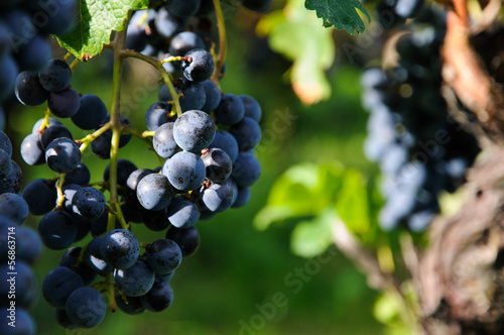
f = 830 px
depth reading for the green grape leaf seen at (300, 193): 21in
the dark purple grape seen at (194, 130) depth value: 10in
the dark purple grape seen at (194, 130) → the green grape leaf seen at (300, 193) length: 11in
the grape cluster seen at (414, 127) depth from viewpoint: 20in
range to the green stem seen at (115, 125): 11in
